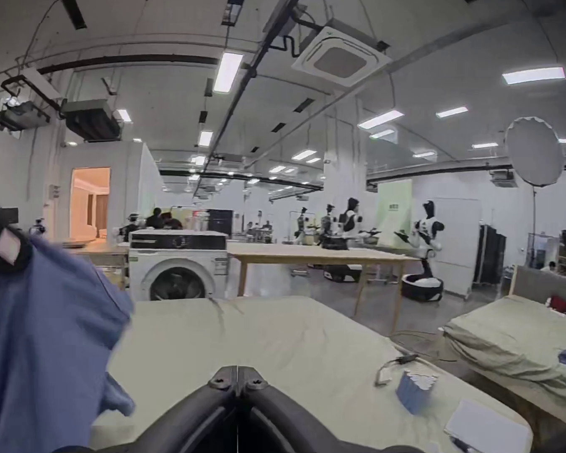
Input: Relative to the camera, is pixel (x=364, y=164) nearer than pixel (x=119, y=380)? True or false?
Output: false
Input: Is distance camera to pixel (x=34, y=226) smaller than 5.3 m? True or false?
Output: true
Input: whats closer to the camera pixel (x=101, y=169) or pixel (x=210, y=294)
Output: pixel (x=210, y=294)
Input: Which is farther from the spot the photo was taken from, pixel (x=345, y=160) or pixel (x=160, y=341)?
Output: pixel (x=345, y=160)
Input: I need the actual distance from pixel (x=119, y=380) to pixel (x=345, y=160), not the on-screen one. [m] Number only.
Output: 7.20
